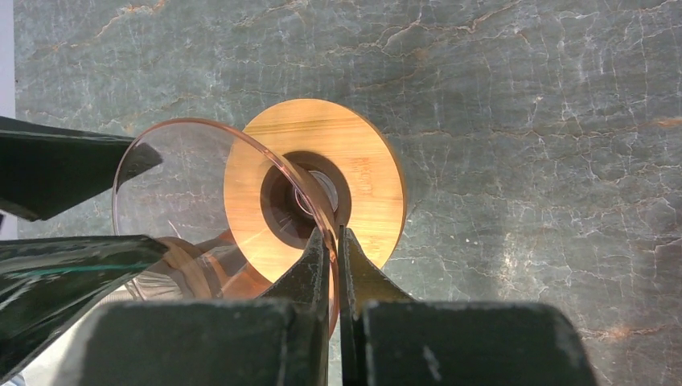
Between pixel column 517, row 26 and pixel column 114, row 33, the object deeper in the scene is pixel column 114, row 33.
Out of pixel column 273, row 37 and pixel column 85, row 125, the one further from the camera is pixel column 85, row 125.
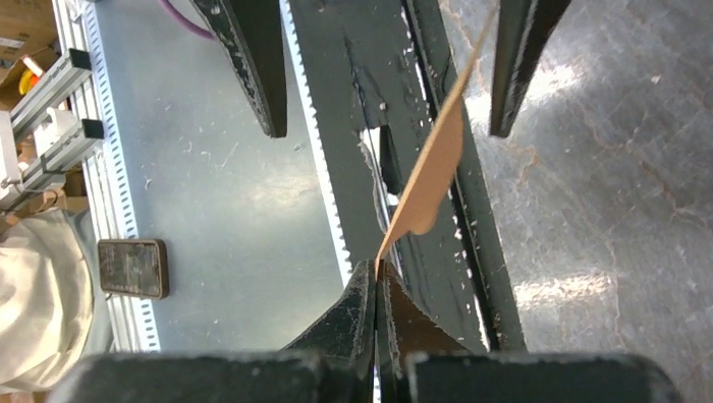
Between pixel column 272, row 165 and pixel column 207, row 1, the object deeper in the scene is pixel column 272, row 165.
Out of pixel column 522, row 139 and pixel column 274, row 263, the one further from the camera is pixel column 274, row 263.
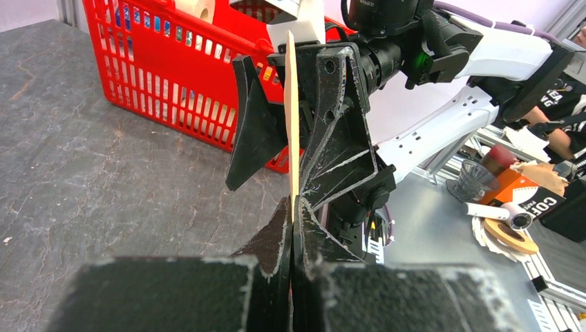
Between pixel column 481, row 284 and pixel column 302, row 89, the object deeper in the scene is pixel column 302, row 89.
Out of pixel column 333, row 72 and pixel column 58, row 230, the one further from the camera is pixel column 58, row 230.
